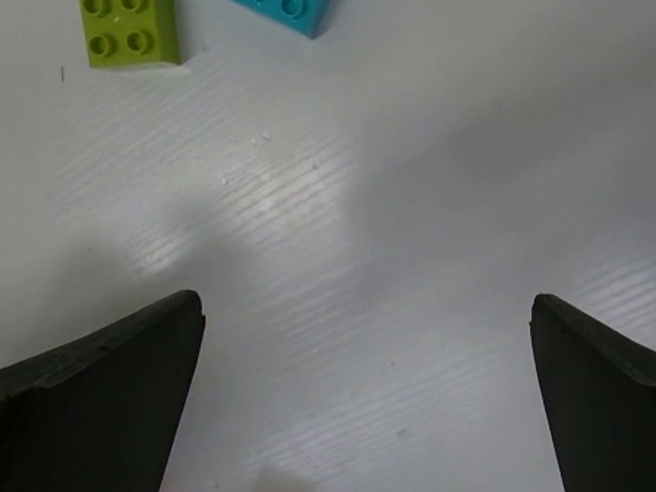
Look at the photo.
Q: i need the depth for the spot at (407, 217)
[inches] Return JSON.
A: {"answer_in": 9.9}
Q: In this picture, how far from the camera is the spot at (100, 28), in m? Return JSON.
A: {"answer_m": 0.241}
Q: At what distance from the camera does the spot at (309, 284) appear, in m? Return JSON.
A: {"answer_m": 0.267}
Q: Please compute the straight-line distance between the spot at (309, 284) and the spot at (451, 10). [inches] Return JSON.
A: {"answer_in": 5.3}
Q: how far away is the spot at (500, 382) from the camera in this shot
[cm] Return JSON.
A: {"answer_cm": 26.0}
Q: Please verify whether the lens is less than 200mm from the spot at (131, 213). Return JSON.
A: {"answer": false}
